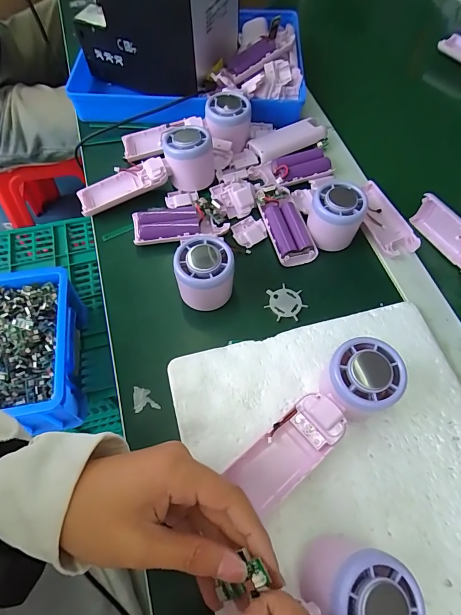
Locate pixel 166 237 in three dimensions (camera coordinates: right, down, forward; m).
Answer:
(-0.070, -0.076, 0.400)

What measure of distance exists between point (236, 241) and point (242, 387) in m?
0.167

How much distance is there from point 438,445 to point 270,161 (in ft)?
1.167

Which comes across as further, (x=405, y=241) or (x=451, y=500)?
(x=405, y=241)

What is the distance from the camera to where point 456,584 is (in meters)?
0.258

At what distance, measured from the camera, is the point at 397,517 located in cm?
27.8

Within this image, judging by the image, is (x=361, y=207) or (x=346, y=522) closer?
(x=346, y=522)

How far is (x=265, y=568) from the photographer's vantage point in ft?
0.699

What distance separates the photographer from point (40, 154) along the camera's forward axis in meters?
0.761

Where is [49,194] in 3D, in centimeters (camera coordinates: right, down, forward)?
(-68.2, -42.5, 138.3)

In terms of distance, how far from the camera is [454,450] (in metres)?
0.300

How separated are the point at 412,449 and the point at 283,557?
0.436 ft

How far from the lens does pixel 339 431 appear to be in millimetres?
278

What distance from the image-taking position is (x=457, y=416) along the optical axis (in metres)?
0.313

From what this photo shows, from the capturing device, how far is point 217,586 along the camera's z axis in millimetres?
225

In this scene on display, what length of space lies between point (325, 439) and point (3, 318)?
1.863ft

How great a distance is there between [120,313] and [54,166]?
0.697 meters

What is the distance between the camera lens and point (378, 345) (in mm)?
284

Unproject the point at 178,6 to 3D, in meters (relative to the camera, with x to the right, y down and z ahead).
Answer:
(-0.057, -0.329, 0.401)

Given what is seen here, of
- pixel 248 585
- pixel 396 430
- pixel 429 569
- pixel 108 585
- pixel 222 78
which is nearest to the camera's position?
pixel 248 585

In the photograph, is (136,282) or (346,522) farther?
(136,282)

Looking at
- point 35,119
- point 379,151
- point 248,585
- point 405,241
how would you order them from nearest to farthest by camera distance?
1. point 248,585
2. point 405,241
3. point 35,119
4. point 379,151

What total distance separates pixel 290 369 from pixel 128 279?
202 millimetres
